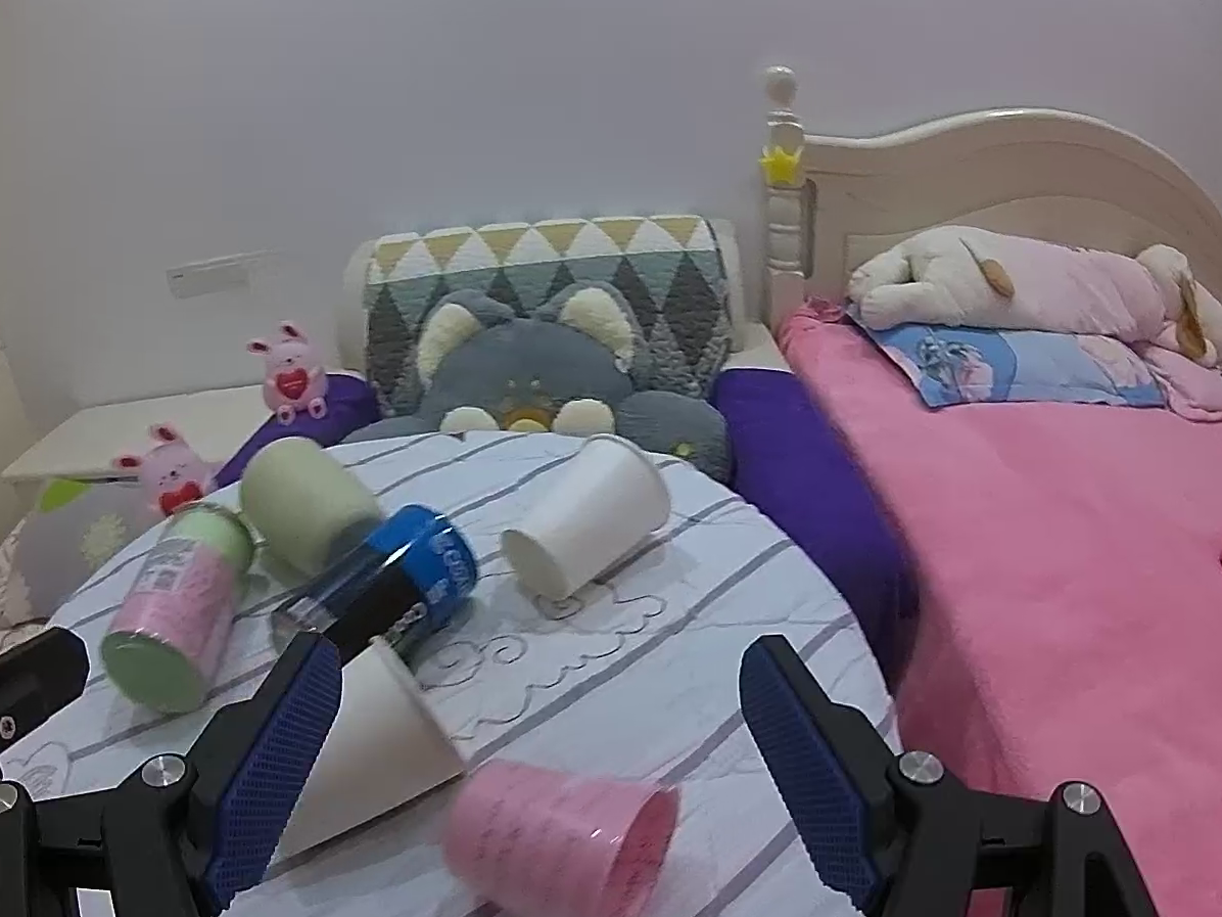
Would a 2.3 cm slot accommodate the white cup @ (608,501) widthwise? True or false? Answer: False.
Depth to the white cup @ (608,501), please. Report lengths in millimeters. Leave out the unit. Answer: 347
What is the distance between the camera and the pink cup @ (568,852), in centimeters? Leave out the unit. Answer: 17.1
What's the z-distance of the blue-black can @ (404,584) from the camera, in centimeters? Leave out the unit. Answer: 30.6
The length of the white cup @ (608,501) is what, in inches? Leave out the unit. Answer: 4.0
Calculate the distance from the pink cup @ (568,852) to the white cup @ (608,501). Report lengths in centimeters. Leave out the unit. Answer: 20.6
